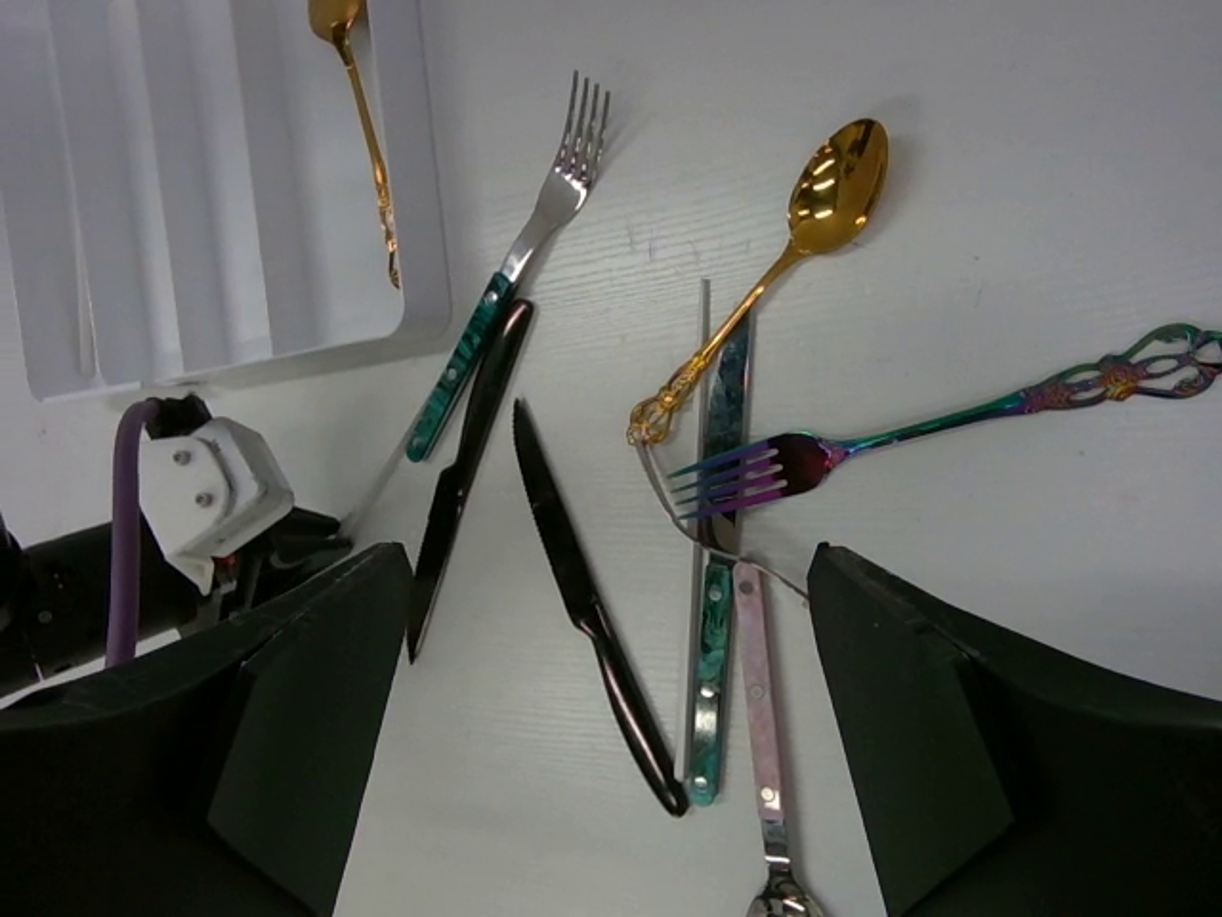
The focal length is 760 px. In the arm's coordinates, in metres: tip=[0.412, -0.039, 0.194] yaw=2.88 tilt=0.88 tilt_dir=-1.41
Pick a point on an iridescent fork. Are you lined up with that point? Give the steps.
Iridescent fork: at (804, 461)
Going straight down, the gripper lands at: (812, 472)
Gap right in the image ~ -0.003 m
Gap up in the image ~ 0.004 m
Image right, in the arm's axes = (cos(yaw), sin(yaw)) = (cos(2.88), sin(2.88)) = (-0.966, 0.259)
Image up, in the arm's axes = (-sin(yaw), cos(yaw)) = (-0.259, -0.966)
Move = gap right * image right + gap up * image up = -0.003 * (-0.966, 0.259) + 0.004 * (-0.259, -0.966) = (0.002, -0.005) m
Goal = tip + move = (0.412, -0.039) + (0.002, -0.005) = (0.414, -0.044) m
Length of the move = sqrt(0.002**2 + (-0.005)**2) = 0.005 m
Lined up (within 0.02 m)? 0.005 < 0.02, so yes
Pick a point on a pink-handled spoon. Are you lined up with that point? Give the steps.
Pink-handled spoon: at (758, 707)
Going straight down, the gripper lands at: (812, 472)
Gap right in the image ~ -0.022 m
Gap up in the image ~ -0.106 m
Image right, in the arm's axes = (cos(yaw), sin(yaw)) = (cos(2.88), sin(2.88)) = (-0.966, 0.259)
Image up, in the arm's axes = (-sin(yaw), cos(yaw)) = (-0.259, -0.966)
Move = gap right * image right + gap up * image up = -0.022 * (-0.966, 0.259) + (-0.106) * (-0.259, -0.966) = (0.049, 0.097) m
Goal = tip + move = (0.412, -0.039) + (0.049, 0.097) = (0.461, 0.058) m
Length of the move = sqrt(0.049**2 + 0.097**2) = 0.109 m
Lined up (within 0.02 m)? 0.109 >= 0.02, so no
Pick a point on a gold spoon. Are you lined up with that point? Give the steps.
Gold spoon: at (358, 88)
Going straight down, the gripper lands at: (812, 472)
Gap right in the image ~ -0.239 m
Gap up in the image ~ 0.200 m
Image right, in the arm's axes = (cos(yaw), sin(yaw)) = (cos(2.88), sin(2.88)) = (-0.966, 0.259)
Image up, in the arm's axes = (-sin(yaw), cos(yaw)) = (-0.259, -0.966)
Move = gap right * image right + gap up * image up = -0.239 * (-0.966, 0.259) + 0.200 * (-0.259, -0.966) = (0.179, -0.255) m
Goal = tip + move = (0.412, -0.039) + (0.179, -0.255) = (0.591, -0.294) m
Length of the move = sqrt(0.179**2 + (-0.255)**2) = 0.312 m
Lined up (within 0.02 m)? 0.312 >= 0.02, so no
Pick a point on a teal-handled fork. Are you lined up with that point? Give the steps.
Teal-handled fork: at (501, 289)
Going straight down, the gripper lands at: (812, 472)
Gap right in the image ~ -0.150 m
Gap up in the image ~ 0.086 m
Image right, in the arm's axes = (cos(yaw), sin(yaw)) = (cos(2.88), sin(2.88)) = (-0.966, 0.259)
Image up, in the arm's axes = (-sin(yaw), cos(yaw)) = (-0.259, -0.966)
Move = gap right * image right + gap up * image up = -0.150 * (-0.966, 0.259) + 0.086 * (-0.259, -0.966) = (0.123, -0.122) m
Goal = tip + move = (0.412, -0.039) + (0.123, -0.122) = (0.535, -0.161) m
Length of the move = sqrt(0.123**2 + (-0.122)**2) = 0.173 m
Lined up (within 0.02 m)? 0.173 >= 0.02, so no
